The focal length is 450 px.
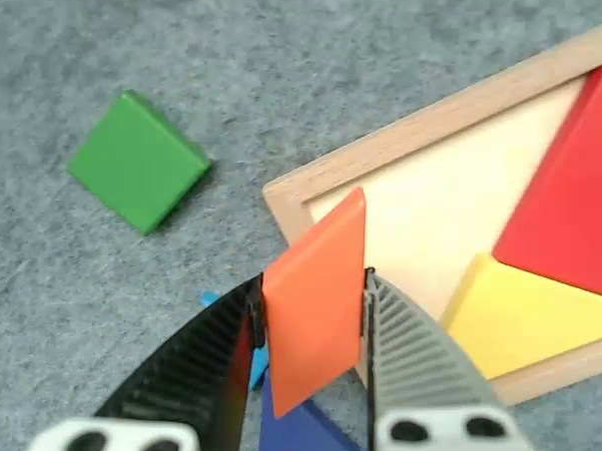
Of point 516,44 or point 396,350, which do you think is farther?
point 516,44

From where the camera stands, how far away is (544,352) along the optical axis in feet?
0.553

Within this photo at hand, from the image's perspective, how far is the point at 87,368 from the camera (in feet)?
0.622

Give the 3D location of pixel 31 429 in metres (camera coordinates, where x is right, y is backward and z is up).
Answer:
(-0.121, -0.202, -0.092)

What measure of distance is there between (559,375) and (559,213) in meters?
0.067

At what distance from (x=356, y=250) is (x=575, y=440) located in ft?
0.490

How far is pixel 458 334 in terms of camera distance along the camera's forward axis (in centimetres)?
16.8

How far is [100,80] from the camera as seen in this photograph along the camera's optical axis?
0.493ft

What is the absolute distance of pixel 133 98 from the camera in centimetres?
14.3

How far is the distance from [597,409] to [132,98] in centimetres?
21.7

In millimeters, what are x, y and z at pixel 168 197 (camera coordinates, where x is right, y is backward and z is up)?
(-45, -153, 10)

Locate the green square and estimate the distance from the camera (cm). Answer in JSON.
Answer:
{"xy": [138, 162], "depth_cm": 14.9}

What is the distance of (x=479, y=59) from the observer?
14.4 cm

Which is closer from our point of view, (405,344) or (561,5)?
(405,344)

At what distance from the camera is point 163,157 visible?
0.486 ft

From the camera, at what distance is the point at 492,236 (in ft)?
0.530

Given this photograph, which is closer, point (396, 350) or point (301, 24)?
point (396, 350)

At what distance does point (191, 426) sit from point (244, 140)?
0.328ft
